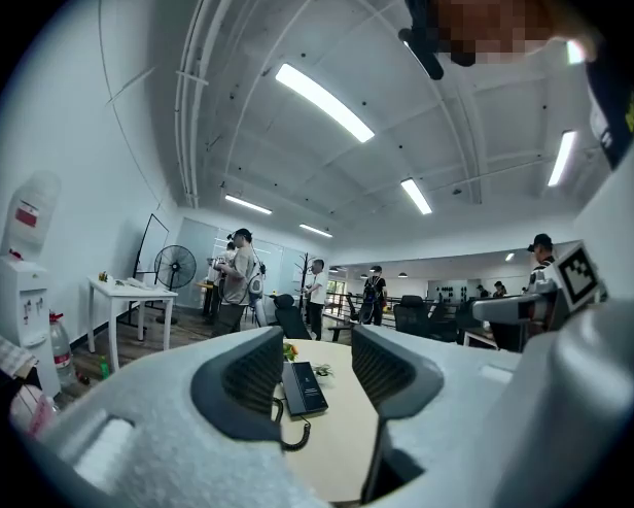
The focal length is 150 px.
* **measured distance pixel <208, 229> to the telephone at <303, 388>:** 4.78 meters
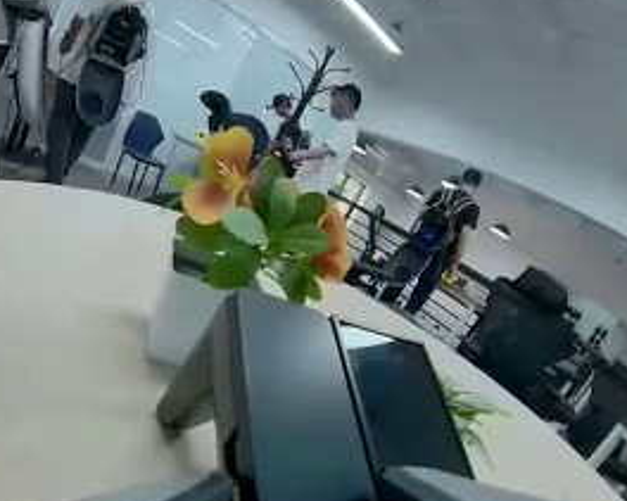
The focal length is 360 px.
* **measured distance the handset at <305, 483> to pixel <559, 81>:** 5.19 meters
